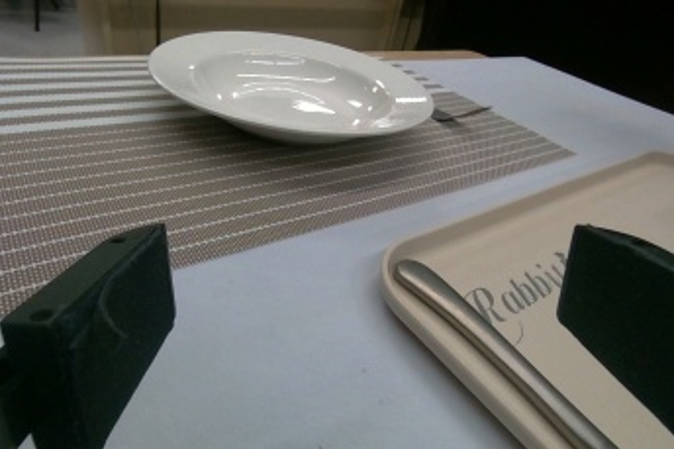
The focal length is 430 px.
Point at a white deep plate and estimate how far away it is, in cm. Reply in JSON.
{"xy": [296, 89], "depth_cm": 37.5}
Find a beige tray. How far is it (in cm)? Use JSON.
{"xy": [659, 199], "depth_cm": 33.2}
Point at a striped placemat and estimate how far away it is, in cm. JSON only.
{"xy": [77, 157], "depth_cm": 24.7}
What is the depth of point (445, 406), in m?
0.16
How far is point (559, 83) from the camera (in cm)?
58.5
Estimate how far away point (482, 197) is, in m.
0.29
